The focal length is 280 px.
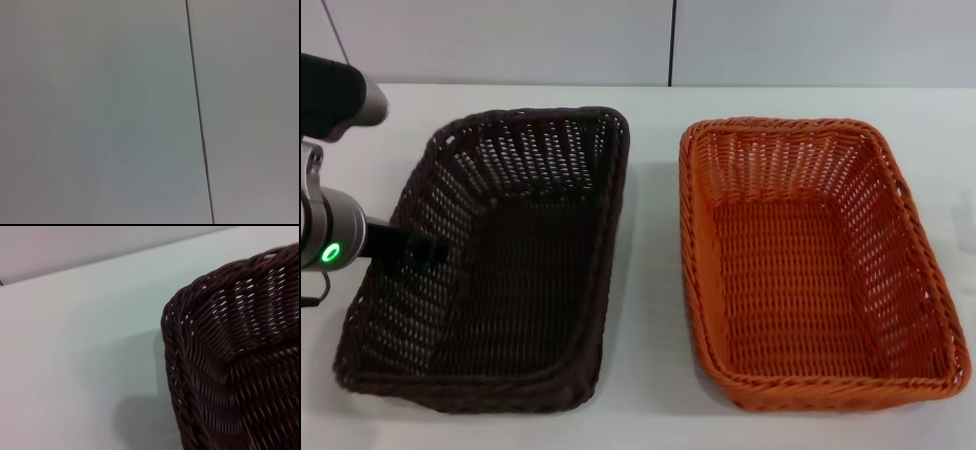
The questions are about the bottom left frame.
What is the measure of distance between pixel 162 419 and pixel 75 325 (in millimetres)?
154

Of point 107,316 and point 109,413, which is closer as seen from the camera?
point 109,413

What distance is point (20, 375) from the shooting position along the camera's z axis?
0.305 m

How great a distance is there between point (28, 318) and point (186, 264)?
21.5 centimetres

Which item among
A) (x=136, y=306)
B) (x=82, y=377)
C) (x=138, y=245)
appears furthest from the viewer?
(x=138, y=245)

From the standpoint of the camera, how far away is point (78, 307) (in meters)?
0.356

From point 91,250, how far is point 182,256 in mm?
125

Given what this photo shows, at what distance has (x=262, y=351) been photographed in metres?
0.294

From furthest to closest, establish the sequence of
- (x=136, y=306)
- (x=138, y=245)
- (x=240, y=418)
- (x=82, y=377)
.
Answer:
1. (x=138, y=245)
2. (x=136, y=306)
3. (x=82, y=377)
4. (x=240, y=418)

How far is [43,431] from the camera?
0.267 meters

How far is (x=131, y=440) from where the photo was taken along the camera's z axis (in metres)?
0.255

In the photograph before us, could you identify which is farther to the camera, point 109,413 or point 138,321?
point 138,321

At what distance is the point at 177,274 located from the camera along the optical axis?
0.374 metres

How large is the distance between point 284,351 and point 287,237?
0.638 feet

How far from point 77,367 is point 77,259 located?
17.2 centimetres

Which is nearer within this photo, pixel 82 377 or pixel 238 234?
pixel 82 377

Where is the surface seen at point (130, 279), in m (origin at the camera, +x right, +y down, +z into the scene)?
(-0.020, -0.079, 0.377)

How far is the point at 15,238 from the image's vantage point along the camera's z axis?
35.0 cm

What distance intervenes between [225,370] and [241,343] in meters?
0.033

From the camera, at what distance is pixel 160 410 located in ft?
0.882

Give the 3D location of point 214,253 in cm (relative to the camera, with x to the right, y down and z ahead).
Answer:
(9.3, -11.7, 39.3)

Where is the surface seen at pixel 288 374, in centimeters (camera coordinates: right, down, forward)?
(13.5, 3.4, 27.5)

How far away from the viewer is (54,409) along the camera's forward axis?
27.9cm
